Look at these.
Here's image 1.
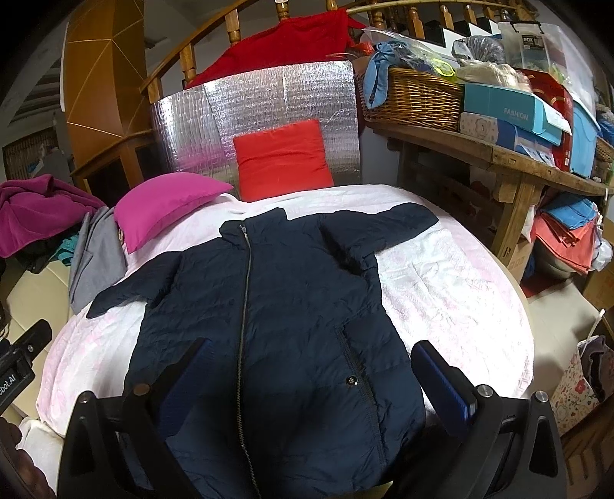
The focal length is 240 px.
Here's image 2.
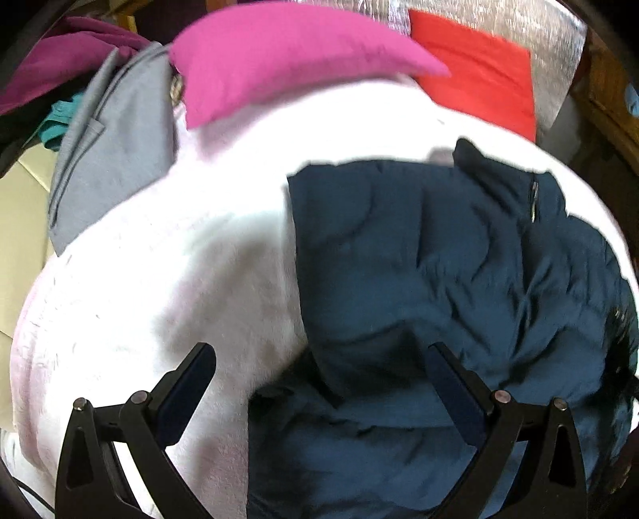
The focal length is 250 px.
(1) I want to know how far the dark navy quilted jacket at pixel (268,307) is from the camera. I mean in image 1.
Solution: approx. 40.2cm
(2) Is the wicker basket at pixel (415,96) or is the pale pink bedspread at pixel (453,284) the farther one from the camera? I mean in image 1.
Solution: the wicker basket
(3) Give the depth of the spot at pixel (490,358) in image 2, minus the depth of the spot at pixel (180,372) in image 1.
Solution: 6.9cm
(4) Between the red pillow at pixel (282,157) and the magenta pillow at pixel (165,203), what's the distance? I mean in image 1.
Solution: approx. 55.2cm
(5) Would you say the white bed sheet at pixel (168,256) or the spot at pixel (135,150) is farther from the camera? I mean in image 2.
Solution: the spot at pixel (135,150)
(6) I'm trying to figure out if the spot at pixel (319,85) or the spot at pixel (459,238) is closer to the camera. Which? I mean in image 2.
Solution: the spot at pixel (459,238)
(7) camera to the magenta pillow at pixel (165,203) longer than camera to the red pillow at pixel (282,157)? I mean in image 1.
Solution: no
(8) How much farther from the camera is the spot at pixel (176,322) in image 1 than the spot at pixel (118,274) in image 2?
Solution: 19.7cm
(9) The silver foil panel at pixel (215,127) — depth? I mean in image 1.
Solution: approx. 94.4cm
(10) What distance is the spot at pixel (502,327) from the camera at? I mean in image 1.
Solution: approx. 31.5cm
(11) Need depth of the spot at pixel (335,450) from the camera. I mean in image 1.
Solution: approx. 22.1cm
